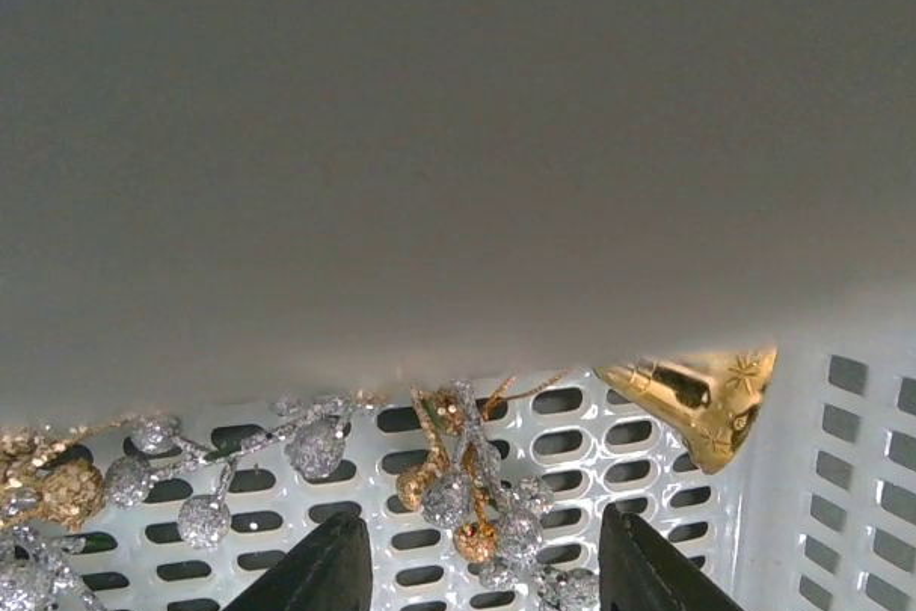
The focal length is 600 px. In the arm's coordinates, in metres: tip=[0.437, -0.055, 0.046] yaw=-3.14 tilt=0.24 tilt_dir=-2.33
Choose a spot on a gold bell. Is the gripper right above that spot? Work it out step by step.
Gold bell: pixel (710, 394)
Spot straight below the gripper: (482, 514)
Offset right in the picture ~ 0.037 m
Offset up in the picture ~ 0.023 m
Picture right, in the arm's axes = (cos(yaw), sin(yaw)) = (cos(-3.14), sin(-3.14)) = (-1.000, -0.002)
Picture up, in the arm's axes = (-sin(yaw), cos(yaw)) = (0.002, -1.000)
Move = offset right * picture right + offset up * picture up = 0.037 * (-1.000, -0.002) + 0.023 * (0.002, -1.000) = (-0.037, -0.023) m
Goal = tip + move = (0.437, -0.055) + (-0.037, -0.023) = (0.400, -0.078) m
Length of the move = sqrt((-0.037)**2 + (-0.023)**2) = 0.044 m
Lined up (within 0.02 m)? 0.044 >= 0.02, so no
